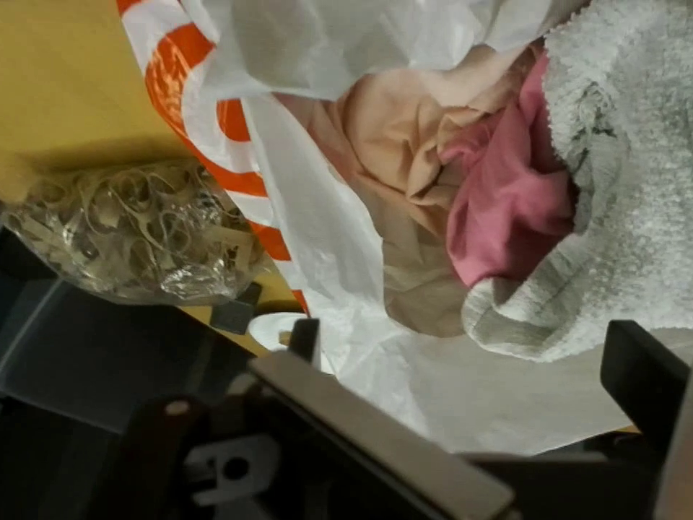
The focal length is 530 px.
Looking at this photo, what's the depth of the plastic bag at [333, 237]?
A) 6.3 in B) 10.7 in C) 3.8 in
B) 10.7 in
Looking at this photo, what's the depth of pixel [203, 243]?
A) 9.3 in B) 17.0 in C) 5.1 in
B) 17.0 in
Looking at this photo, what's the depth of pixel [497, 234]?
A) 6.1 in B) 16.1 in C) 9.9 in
C) 9.9 in
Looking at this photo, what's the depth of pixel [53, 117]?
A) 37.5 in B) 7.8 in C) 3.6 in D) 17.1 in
D) 17.1 in
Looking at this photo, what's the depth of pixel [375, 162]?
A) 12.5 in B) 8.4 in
A) 12.5 in
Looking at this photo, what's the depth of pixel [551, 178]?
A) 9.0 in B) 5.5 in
A) 9.0 in
